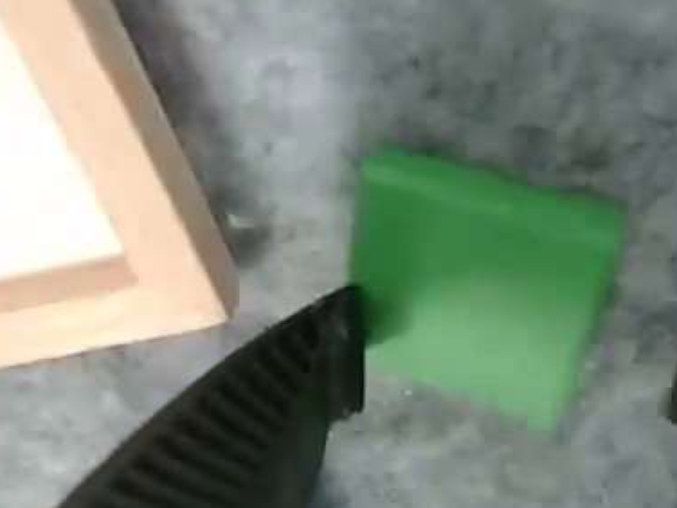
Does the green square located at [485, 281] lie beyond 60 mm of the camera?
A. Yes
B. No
A
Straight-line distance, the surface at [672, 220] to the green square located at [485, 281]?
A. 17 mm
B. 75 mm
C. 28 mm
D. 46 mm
C
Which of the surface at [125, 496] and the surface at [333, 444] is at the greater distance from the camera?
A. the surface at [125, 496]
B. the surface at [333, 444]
B
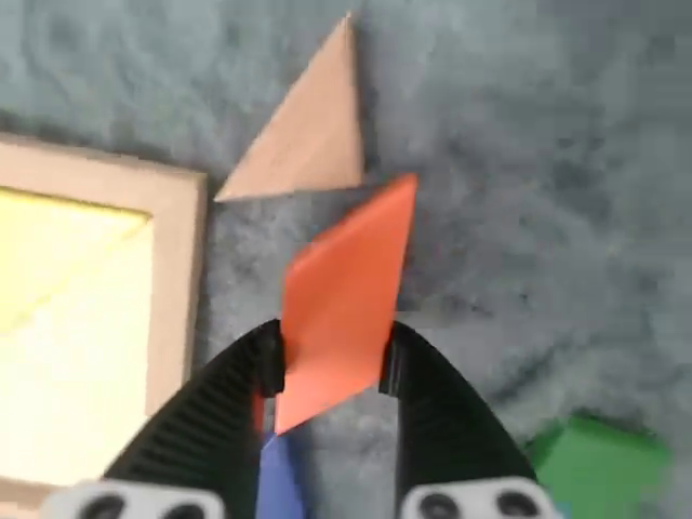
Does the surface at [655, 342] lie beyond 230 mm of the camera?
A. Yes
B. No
B
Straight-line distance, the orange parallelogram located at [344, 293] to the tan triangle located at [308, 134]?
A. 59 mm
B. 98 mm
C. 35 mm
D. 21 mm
C
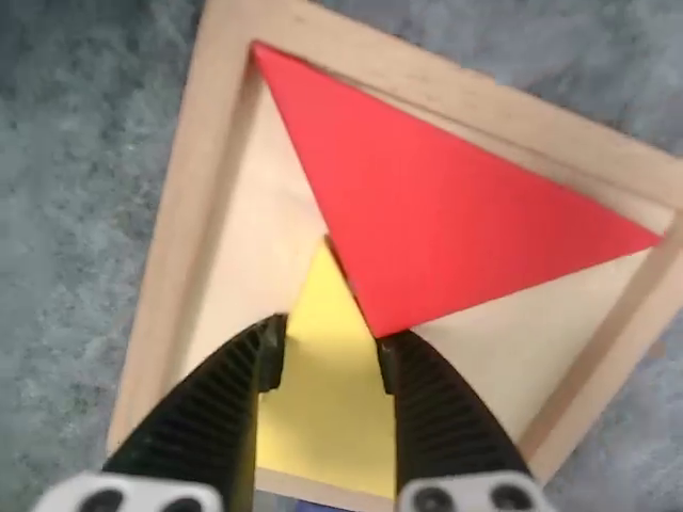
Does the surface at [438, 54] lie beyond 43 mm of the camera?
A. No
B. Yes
B
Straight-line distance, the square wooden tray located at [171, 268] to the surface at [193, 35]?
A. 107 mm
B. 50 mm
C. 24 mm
B
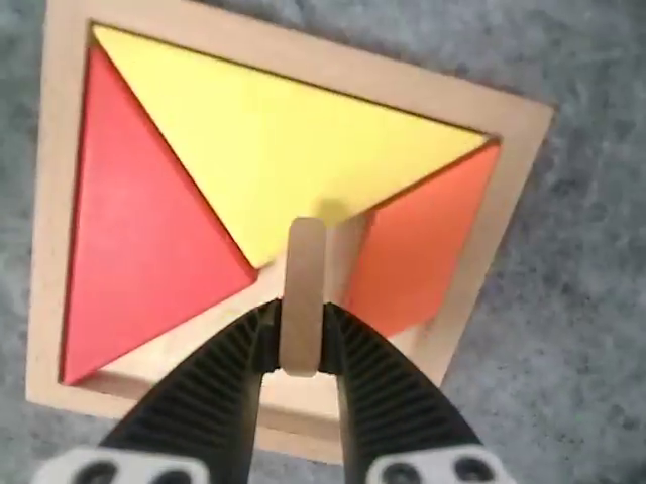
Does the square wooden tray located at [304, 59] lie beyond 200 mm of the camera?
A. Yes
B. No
B
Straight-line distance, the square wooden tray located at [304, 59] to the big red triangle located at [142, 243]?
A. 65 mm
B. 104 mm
A
